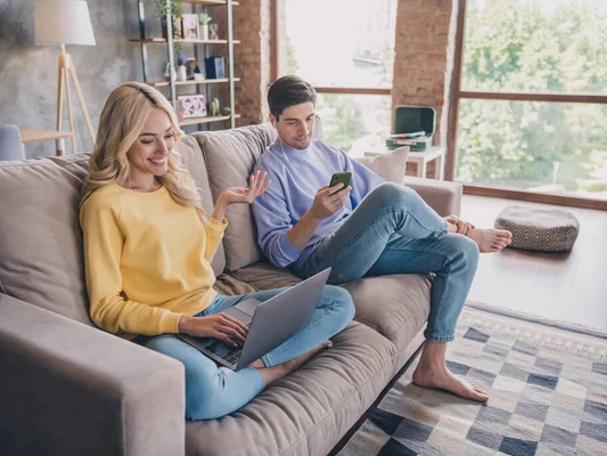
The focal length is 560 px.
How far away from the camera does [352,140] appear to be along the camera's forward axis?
547 centimetres

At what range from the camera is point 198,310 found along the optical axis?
1.46m

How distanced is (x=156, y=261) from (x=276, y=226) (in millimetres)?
602

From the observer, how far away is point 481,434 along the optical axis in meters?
1.69

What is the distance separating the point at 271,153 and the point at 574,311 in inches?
62.5

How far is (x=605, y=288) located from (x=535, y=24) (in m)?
2.51

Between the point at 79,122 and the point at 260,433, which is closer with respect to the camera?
the point at 260,433

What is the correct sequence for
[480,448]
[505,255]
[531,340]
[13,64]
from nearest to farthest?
[480,448]
[531,340]
[505,255]
[13,64]

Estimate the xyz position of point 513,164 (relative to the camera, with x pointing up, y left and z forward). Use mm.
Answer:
(530, -1754, 4707)

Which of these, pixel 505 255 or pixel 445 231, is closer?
pixel 445 231

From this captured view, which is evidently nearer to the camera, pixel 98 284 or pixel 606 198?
pixel 98 284

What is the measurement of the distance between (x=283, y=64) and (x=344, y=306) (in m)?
4.53

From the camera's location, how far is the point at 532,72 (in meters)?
4.49

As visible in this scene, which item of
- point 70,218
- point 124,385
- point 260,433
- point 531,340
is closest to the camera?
point 124,385

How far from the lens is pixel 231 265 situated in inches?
75.5

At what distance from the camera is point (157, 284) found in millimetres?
1381

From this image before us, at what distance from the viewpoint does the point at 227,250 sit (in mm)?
1906

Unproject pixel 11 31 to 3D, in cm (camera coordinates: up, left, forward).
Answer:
(141, 209, 396)

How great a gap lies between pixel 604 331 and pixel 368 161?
121cm

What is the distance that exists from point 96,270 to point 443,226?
43.6 inches

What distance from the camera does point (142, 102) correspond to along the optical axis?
137 cm

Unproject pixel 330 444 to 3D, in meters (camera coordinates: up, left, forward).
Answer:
(-0.50, -0.06, 1.28)

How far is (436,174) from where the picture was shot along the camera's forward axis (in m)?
4.35
